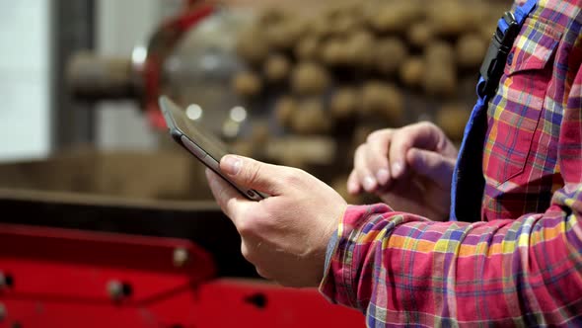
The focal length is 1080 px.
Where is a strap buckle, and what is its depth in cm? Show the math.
Pixel: (498, 53)
Opposite edges: (483, 96), (512, 13)
Span in the image = sqrt((512 - 483)^2 + (96 - 13)^2) = 88 px
Real span ≈ 7.6 cm
Distance = focal length * real span / span in the image = 1080 * 7.6 / 88 = 93.3 cm
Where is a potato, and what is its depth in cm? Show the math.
Pixel: (383, 101)
Opposite edges: (363, 87), (401, 116)
Span in the image = sqrt((401 - 363)^2 + (116 - 87)^2) = 48 px
Real span ≈ 7.7 cm
Distance = focal length * real span / span in the image = 1080 * 7.7 / 48 = 173.2 cm
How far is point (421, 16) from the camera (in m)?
1.746
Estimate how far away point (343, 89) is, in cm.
181.2
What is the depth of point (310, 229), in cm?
85.9
